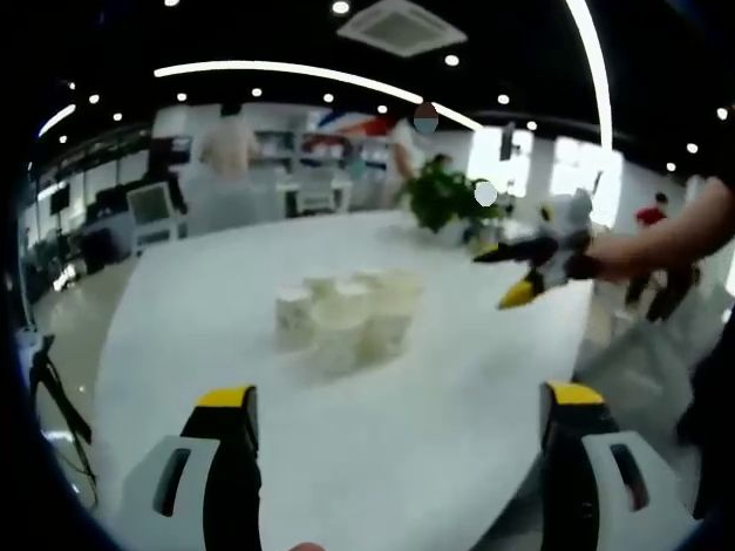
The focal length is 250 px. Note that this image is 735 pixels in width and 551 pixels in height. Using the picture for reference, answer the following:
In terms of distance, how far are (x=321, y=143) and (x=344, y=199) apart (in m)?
2.760

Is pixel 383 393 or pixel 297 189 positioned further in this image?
pixel 297 189

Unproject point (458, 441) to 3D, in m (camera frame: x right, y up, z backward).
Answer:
(0.097, -0.185, -0.220)

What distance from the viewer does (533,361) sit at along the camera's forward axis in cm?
33.2

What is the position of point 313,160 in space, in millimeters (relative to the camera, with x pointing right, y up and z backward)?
(-1197, 2457, -4868)

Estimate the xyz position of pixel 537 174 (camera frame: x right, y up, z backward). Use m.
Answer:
(3.534, 2.203, -4.078)

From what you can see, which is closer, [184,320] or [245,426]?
[245,426]

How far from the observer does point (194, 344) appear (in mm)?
332

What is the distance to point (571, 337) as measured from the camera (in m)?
0.385

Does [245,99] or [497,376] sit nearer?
[497,376]

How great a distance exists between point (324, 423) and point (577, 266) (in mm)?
369

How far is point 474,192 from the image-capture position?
0.772m

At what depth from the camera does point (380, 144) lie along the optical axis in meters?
5.150

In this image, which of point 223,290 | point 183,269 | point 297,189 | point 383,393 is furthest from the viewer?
point 297,189

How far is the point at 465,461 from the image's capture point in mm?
195

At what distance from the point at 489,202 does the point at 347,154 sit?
494.9 centimetres

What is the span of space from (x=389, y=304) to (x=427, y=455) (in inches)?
8.03

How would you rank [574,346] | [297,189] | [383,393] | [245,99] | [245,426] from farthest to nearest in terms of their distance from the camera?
[245,99]
[297,189]
[574,346]
[383,393]
[245,426]

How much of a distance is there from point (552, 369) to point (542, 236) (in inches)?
8.80

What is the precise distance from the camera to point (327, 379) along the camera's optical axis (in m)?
0.308

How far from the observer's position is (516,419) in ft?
0.777

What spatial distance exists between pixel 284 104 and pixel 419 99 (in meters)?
2.713

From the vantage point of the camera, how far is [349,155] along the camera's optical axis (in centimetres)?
501.7
